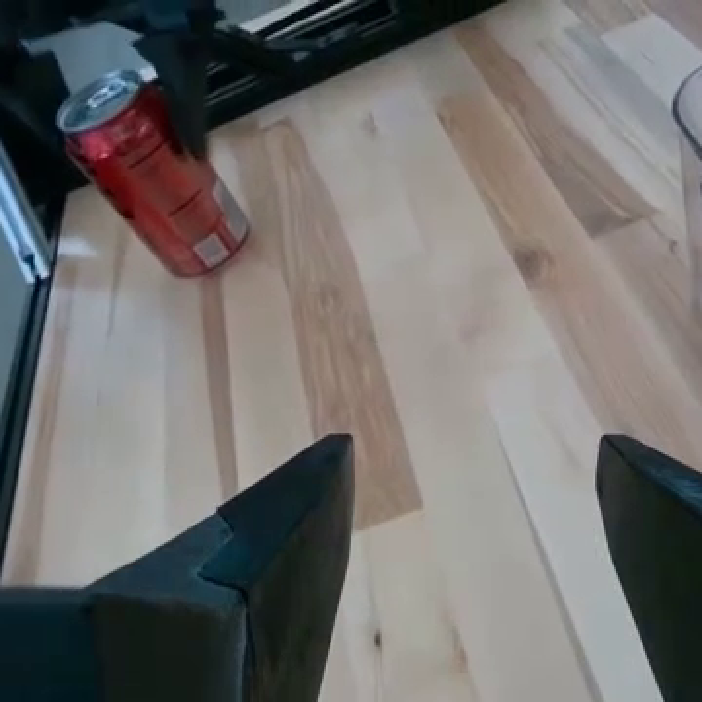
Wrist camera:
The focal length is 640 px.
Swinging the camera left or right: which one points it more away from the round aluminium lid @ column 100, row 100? Right.
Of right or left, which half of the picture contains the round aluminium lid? Left.
